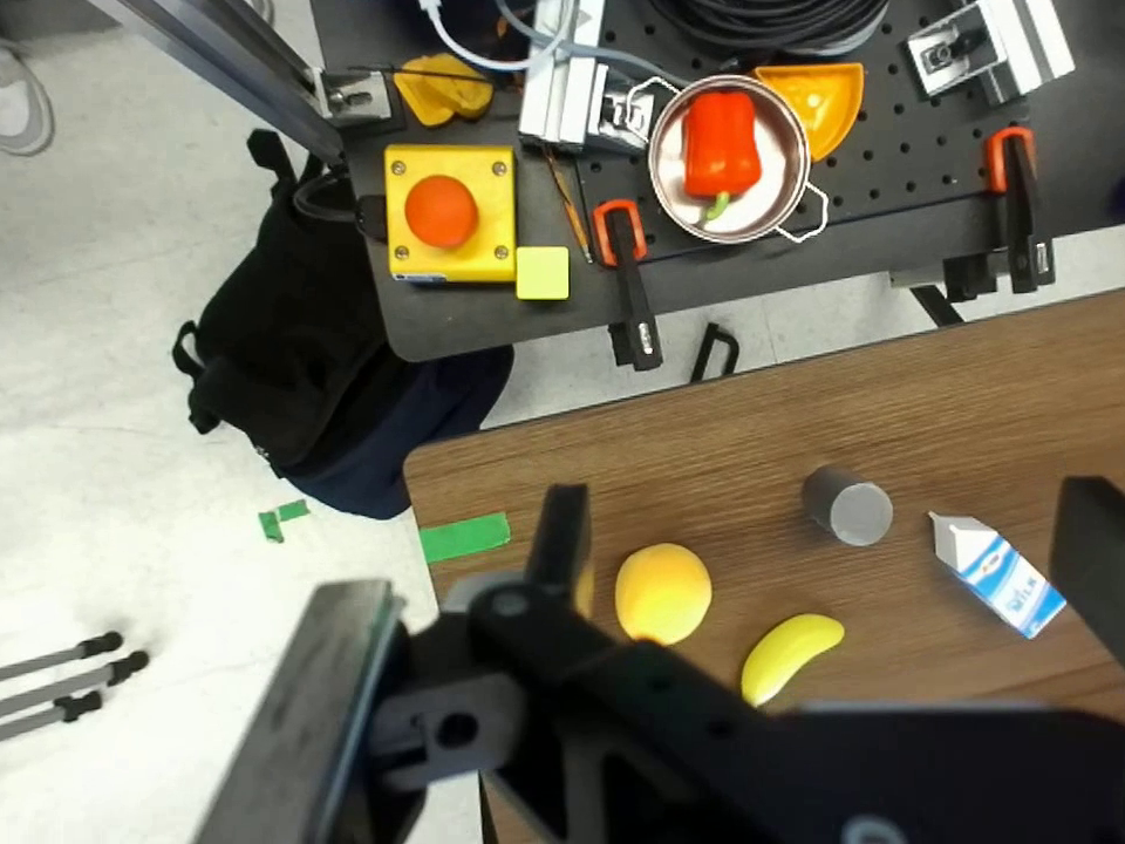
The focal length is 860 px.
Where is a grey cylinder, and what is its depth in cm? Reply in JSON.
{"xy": [846, 502], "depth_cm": 56.4}
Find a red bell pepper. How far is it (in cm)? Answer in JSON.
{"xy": [722, 162], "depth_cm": 52.6}
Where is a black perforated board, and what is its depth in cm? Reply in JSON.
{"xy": [904, 165], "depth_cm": 58.3}
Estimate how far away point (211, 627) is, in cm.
131.5
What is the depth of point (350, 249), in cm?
103.0
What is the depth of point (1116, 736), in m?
0.092
